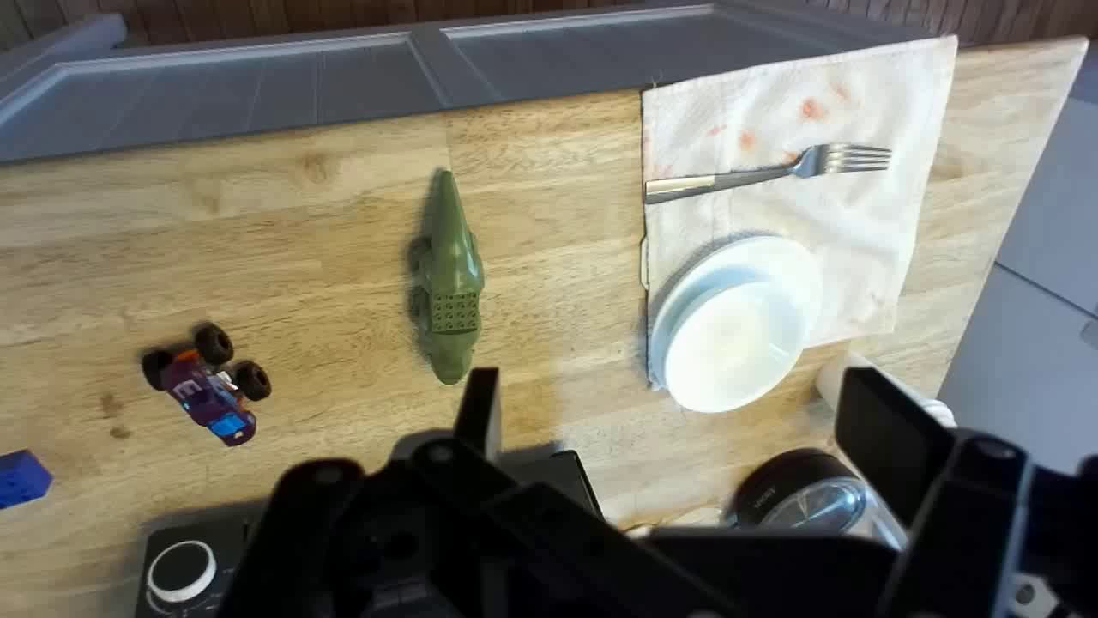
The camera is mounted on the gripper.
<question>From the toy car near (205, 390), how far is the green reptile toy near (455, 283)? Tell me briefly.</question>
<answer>189 mm</answer>
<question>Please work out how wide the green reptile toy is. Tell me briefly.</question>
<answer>Roughly 46 mm.</answer>
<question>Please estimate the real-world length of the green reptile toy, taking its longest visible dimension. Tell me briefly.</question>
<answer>I'd guess 155 mm.</answer>
